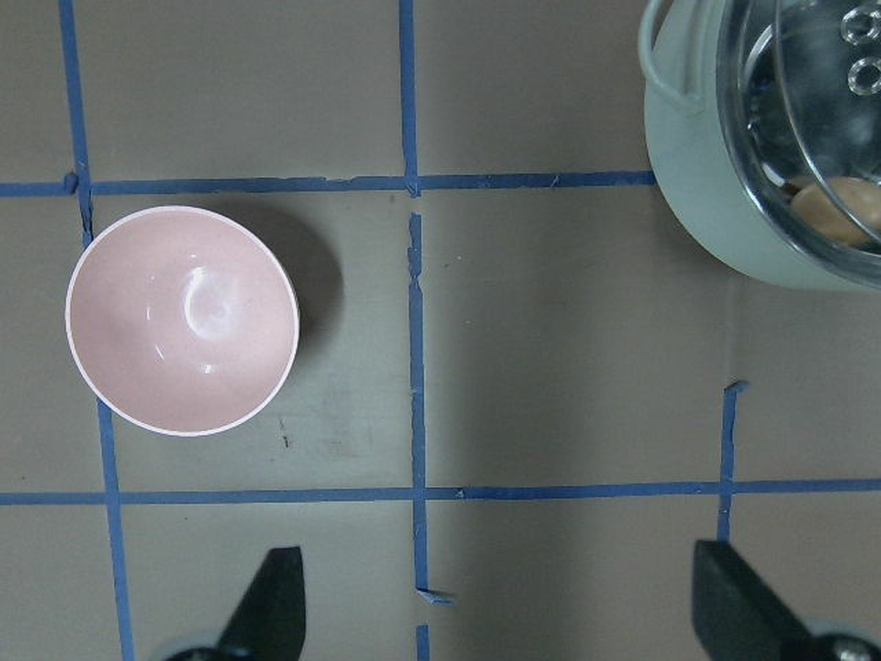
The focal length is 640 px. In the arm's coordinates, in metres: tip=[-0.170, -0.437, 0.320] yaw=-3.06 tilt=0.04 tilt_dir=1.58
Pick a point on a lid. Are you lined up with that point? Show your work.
Lid: pixel (828, 40)
Where the gripper would land: (462, 347)
Error right in the picture ≈ 0.234 m
Error up in the picture ≈ 0.207 m
Picture right, in the arm's axes = (cos(yaw), sin(yaw)) = (cos(-3.06), sin(-3.06)) = (-0.997, -0.082)
Picture up, in the arm's axes = (-sin(yaw), cos(yaw)) = (0.082, -0.997)
Move = error right * picture right + error up * picture up = 0.234 * (-0.997, -0.082) + 0.207 * (0.082, -0.997) = (-0.216, -0.226) m
New position = tip + move = (-0.170, -0.437) + (-0.216, -0.226) = (-0.386, -0.663) m
Distance to move = sqrt((-0.216)^2 + (-0.226)^2) = 0.313 m
Lined up (within 0.02 m)? 0.313 >= 0.02, so no
